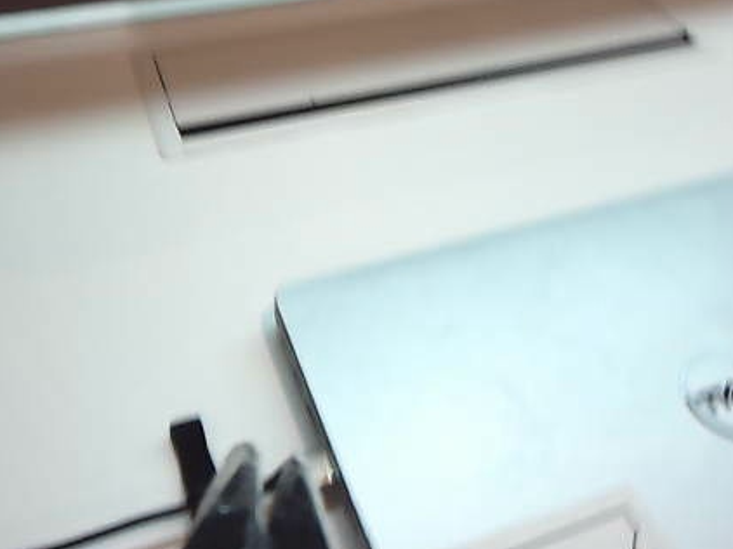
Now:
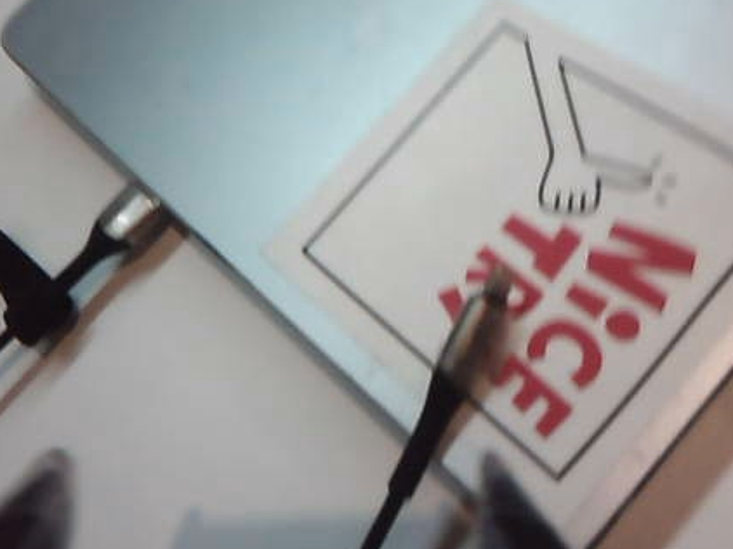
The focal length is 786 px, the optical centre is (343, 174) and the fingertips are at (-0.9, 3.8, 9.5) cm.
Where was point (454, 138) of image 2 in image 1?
out of view
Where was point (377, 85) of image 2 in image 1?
[524, 498]
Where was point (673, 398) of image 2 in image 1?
out of view
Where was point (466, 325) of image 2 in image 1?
out of view
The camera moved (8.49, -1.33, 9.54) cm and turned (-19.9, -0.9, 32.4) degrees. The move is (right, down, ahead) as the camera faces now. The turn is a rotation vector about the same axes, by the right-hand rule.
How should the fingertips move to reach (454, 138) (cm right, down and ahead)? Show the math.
Same point in image 1: out of view, so can't triangulate
Depth ≈ 18.9 cm
Right of the camera = (x - centre x) × depth / focal length = (454 - 343) × 18.9 / 786 = 2.7 cm
Down from the camera = (y - centre y) × depth / focal length = (138 - 174) × 18.9 / 786 = -0.9 cm
From the fingertips = (right, down, depth) - fingertips = (2.7, -0.9, 18.9) - (-0.9, 3.8, 9.5) = (3.6, -4.7, 9.4) cm
Between the fingers? no
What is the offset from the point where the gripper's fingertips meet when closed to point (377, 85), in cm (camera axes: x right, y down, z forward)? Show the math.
Same point in image 1: (524, 498)
Lens distortion: small
Corrected for the turn = (524, 498) rotated by (19.9, 0.9, -32.4) degrees = (592, 82)
Parallax in x = 592 - 377 = 215 px
Pixels from centre = 592 - 343 = 249 px
Depth = (focal length × move right - pixels from centre × move ahead) / parallax = (786 × 8.49 - 249 × 9.54) / 215 = (6673.14 - 2375.46) / 215 = 4297.68 / 215 = 20.0 cm
Right of the camera = (x - centre x) × depth / focal length = (377 - 343) × 20.0 / 786 = 0.9 cm
Down from the camera = (y - centre y) × depth / focal length = (85 - 174) × 20.0 / 786 = -2.3 cm
From the fingertips = (right, down, depth) - fingertips = (0.9, -2.3, 20.0) - (-0.9, 3.8, 9.5) = (1.8, -6.1, 10.5) cm
Between the fingers? no
